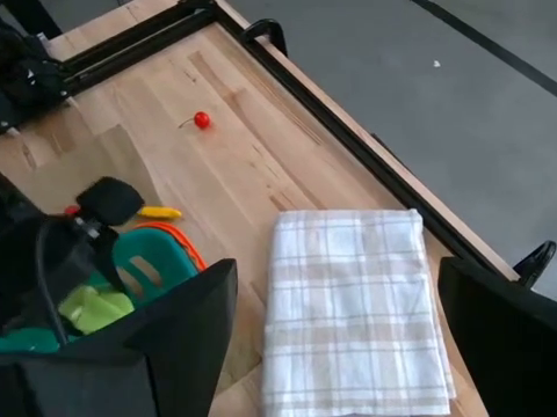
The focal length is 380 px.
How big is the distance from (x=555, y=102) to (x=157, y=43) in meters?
1.795

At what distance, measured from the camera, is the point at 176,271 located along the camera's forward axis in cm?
48.5

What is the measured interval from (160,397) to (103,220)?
0.842 ft

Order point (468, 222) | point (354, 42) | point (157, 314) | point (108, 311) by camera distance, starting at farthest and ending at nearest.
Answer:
1. point (354, 42)
2. point (468, 222)
3. point (108, 311)
4. point (157, 314)

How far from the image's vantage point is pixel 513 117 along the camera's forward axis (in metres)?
1.652

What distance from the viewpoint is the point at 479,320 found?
0.267 ft

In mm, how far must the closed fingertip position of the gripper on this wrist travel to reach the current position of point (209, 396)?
47

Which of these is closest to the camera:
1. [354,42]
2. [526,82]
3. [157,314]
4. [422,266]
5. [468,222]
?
[157,314]

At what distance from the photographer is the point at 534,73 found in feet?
5.798

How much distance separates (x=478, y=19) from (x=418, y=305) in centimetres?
218.4

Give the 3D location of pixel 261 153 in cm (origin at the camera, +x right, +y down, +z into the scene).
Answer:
(-2.5, -8.6, 59.7)

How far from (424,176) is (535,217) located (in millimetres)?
455

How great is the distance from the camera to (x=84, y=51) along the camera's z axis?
0.761 m

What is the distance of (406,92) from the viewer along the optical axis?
1.811m

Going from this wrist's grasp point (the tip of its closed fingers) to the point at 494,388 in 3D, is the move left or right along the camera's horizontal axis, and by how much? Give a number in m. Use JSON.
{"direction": "right", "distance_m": 0.027}

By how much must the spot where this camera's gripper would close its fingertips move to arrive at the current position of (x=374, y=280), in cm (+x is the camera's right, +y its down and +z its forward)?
(9.7, 6.9, 34.0)

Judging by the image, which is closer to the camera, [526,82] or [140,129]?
[140,129]

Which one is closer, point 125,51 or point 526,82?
point 125,51

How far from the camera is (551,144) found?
1557mm

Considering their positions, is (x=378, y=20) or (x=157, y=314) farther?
(x=378, y=20)

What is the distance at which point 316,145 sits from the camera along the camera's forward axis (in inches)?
23.16

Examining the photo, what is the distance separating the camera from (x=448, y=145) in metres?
1.624

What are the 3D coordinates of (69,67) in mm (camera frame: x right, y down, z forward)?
(-393, -266, 737)

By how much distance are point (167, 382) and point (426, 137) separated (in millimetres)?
1773

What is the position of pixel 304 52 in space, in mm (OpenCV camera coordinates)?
(145, -852, 2050)

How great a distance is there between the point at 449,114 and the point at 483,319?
1860 mm

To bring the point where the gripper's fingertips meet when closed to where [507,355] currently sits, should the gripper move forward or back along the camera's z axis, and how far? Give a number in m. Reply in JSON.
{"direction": "back", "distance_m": 0.036}
